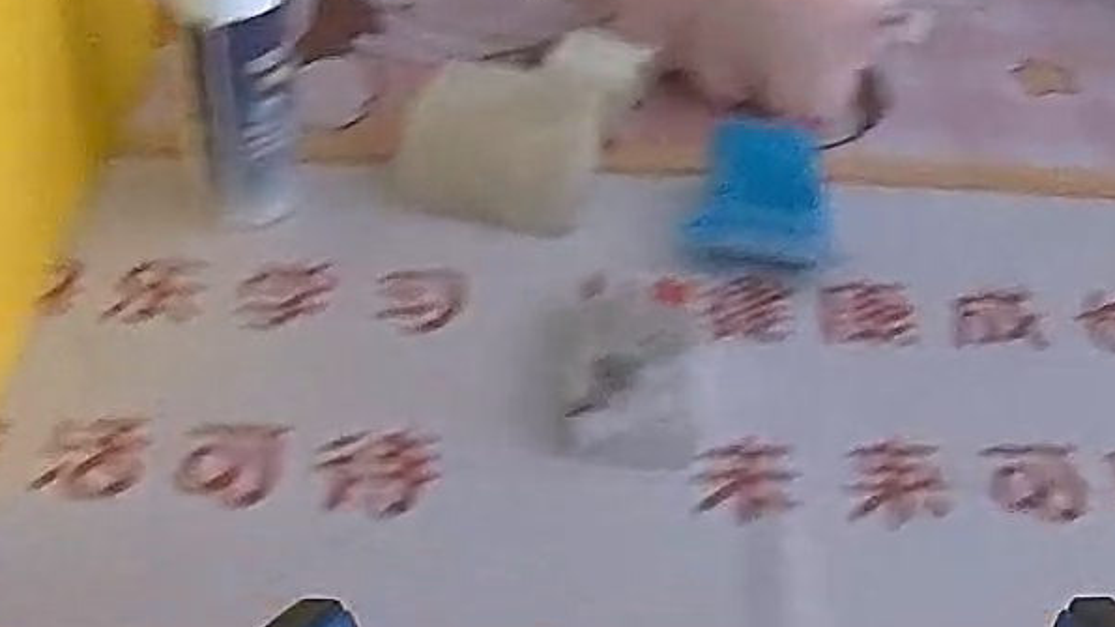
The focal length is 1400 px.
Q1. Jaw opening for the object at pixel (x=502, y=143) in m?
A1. 0.058

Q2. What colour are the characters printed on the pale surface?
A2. Reddish brown

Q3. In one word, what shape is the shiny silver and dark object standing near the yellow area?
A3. Cylinder

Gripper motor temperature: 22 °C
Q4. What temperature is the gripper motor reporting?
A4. The gripper motor is reporting 22 °C.

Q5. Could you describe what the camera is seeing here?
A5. A blurry view shows a pale surface printed with two rows of reddish Chinese characters, with a blue object, a cream-coloured object, a silvery cylinder and a greyish-white item on it. Something bright yellow fills the left edge, and a pinkish patterned area lies beyond the pale surface. Two dark tips, probably the gripper's, poke in at the bottom.

